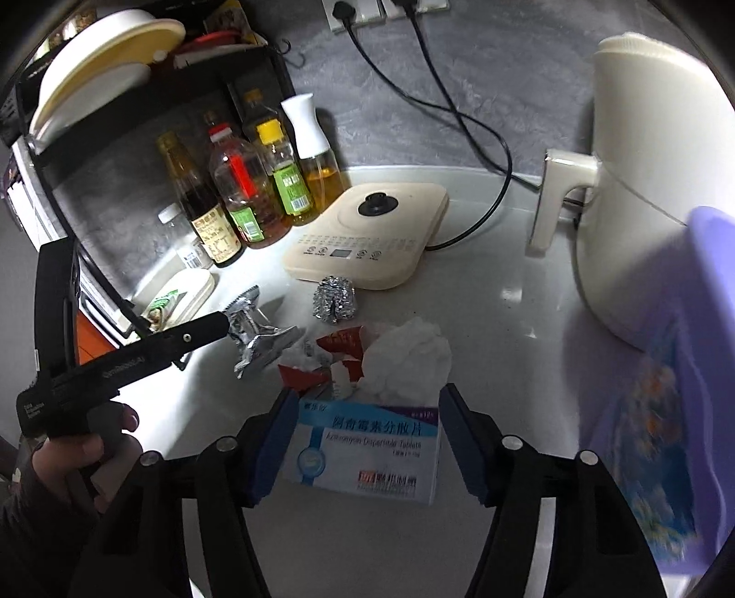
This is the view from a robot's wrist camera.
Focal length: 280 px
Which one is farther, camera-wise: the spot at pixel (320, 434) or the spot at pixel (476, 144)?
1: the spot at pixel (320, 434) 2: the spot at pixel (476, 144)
2: the spot at pixel (476, 144)
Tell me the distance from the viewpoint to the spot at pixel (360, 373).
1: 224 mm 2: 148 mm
1: 224 mm
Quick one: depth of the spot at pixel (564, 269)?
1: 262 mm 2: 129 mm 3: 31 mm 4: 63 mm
1: 262 mm
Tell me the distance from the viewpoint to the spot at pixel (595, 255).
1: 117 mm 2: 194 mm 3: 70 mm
2: 194 mm
